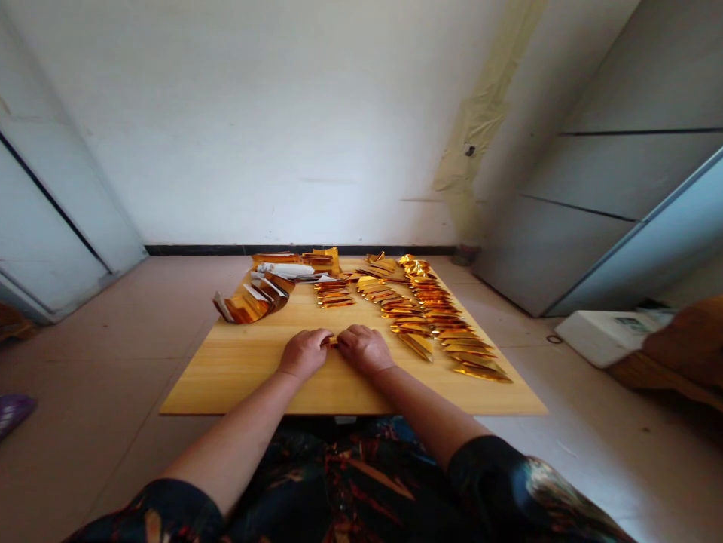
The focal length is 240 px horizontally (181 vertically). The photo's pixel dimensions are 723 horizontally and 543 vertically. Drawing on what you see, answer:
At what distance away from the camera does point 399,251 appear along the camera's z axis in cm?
205.7

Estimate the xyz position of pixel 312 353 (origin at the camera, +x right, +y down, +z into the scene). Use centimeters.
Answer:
(-8.4, 18.5, 39.9)

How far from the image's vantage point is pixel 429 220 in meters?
1.86

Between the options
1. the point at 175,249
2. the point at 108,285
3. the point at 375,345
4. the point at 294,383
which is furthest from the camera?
the point at 175,249

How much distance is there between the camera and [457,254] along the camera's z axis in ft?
6.64

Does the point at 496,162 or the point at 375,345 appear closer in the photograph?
the point at 375,345

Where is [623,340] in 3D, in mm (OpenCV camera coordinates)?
(1082, 379, 1139)

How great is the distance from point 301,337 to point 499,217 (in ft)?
5.48

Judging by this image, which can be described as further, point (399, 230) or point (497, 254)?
point (399, 230)

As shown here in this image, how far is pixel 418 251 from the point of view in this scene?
2.01 meters

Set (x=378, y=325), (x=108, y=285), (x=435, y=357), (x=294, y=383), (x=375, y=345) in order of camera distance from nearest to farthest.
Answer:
(x=294, y=383) < (x=375, y=345) < (x=435, y=357) < (x=378, y=325) < (x=108, y=285)

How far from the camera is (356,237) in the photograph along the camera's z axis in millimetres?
1822

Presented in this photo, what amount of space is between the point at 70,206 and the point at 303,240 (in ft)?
4.25

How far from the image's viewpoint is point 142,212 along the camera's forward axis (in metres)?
1.43

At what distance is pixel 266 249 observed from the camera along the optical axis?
1.73 m

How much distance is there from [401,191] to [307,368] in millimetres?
1628

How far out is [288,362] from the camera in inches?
14.75

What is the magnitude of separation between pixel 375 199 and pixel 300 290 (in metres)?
1.31

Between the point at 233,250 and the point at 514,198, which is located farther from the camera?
the point at 233,250

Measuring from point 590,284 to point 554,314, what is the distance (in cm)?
31.1

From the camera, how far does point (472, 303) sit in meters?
1.54

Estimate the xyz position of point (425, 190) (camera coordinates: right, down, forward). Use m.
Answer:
(0.425, -0.724, 1.655)

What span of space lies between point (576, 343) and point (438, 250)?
109.4 centimetres
